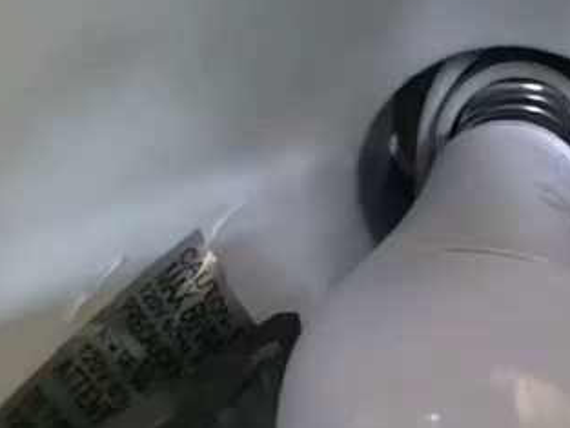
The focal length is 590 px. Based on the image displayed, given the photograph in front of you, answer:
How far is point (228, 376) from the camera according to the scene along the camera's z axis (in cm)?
8.0

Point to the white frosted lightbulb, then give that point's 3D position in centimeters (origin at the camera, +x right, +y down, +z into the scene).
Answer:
(478, 366), at (2.4, 1.9, 7.1)

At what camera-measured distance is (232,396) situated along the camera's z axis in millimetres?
76

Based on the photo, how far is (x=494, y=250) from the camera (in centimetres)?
7.9

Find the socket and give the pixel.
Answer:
(421, 130)

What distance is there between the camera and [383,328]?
78 mm

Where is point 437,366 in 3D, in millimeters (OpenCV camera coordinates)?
(20, 20, 73)

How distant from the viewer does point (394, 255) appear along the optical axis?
0.087m

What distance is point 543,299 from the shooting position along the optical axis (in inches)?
2.89

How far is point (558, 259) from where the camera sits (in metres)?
0.078

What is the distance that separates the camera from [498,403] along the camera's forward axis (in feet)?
0.225

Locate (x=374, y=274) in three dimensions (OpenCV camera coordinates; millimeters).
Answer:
(13, 9, 87)
